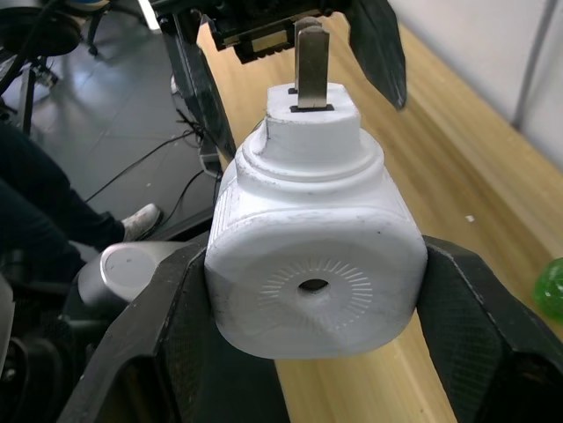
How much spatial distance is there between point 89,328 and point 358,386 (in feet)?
0.872

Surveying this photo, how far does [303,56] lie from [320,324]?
6.9 cm

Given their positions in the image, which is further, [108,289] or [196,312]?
[108,289]

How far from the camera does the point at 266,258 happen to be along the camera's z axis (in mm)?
79

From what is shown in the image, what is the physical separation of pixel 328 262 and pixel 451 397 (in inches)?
1.53

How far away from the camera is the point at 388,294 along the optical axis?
0.087 meters

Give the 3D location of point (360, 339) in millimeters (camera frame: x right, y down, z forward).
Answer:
(22, 37, 97)

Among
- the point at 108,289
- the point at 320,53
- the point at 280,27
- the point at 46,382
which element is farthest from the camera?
the point at 108,289

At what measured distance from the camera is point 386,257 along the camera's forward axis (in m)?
0.080

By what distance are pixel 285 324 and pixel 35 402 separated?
0.293 metres

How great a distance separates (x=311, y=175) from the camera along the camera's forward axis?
7.7 cm

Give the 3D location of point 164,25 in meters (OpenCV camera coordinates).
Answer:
(-0.053, -0.082, 0.151)

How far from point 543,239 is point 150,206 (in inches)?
44.92

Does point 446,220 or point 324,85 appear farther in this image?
point 446,220

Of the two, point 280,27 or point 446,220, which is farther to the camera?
point 446,220

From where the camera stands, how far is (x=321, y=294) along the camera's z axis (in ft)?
0.293

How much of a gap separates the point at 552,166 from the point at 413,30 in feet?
0.869

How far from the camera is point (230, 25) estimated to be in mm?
156

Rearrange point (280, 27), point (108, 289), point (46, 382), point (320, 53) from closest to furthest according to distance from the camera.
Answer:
point (320, 53) → point (280, 27) → point (46, 382) → point (108, 289)

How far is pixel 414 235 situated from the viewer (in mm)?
79

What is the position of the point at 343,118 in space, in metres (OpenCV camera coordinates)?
(0.013, -0.020, 0.076)

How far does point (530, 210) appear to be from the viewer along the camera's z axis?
28.8cm

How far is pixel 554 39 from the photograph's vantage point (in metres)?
0.260
